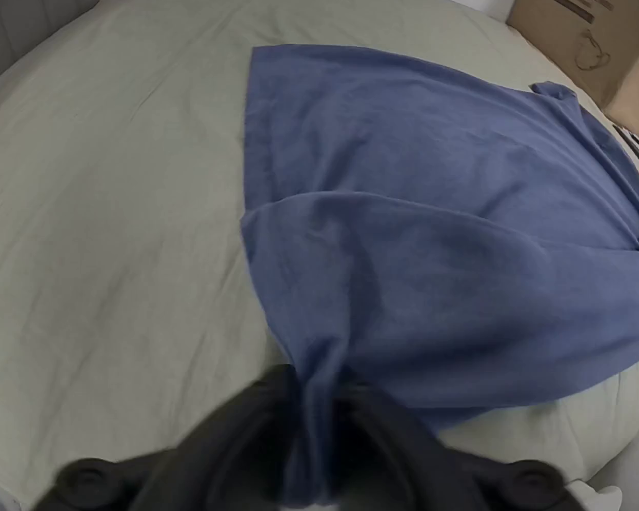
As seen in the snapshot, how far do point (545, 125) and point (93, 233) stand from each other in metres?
0.491

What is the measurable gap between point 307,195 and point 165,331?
120 millimetres

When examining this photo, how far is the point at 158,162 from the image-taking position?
0.184 m

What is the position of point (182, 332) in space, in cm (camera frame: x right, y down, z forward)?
(-7.3, 4.3, 14.3)

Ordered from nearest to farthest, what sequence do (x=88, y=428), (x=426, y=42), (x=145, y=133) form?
(x=88, y=428) < (x=145, y=133) < (x=426, y=42)

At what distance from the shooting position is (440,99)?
261 millimetres

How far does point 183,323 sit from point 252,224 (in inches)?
2.84

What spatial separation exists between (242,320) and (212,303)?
0.019m

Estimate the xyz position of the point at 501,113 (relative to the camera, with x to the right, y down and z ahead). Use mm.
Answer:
(215, -163, 271)

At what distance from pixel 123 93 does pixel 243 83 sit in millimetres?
131

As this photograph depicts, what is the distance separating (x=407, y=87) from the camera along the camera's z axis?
258mm

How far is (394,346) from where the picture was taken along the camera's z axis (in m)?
0.149

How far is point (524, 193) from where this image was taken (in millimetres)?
221

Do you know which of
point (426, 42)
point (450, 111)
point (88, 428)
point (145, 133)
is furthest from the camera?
point (426, 42)

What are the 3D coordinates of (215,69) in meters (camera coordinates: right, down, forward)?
(-0.106, -0.192, 0.247)

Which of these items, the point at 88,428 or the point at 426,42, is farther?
the point at 426,42

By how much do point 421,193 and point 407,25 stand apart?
41.0 centimetres

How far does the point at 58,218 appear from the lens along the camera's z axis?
15.3cm

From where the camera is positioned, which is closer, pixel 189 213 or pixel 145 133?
pixel 189 213

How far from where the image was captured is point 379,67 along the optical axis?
27.1cm

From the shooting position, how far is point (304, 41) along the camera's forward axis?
29.6 cm

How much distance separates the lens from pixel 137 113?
8.22 inches
